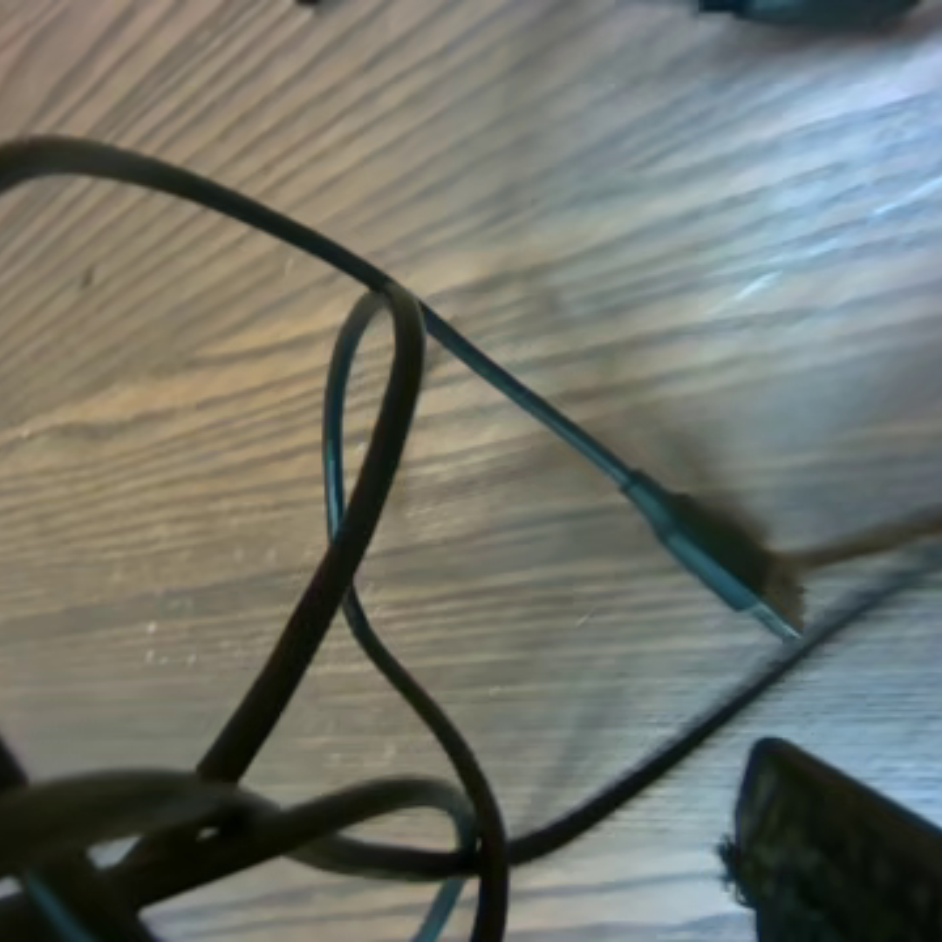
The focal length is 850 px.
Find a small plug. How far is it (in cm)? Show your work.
Position in the image: (705, 537)
Endpoints: (632, 478), (800, 620)
Size in pixels = sqrt((800 - 632)**2 + (620 - 478)**2) = 220 px
Real size ~ 4.9 cm
Distance = focal length * real size / size in pixels = 850 * 4.9 / 220 = 18.9 cm
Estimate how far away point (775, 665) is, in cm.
19.6
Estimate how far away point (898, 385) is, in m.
0.17
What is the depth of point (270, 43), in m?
0.23
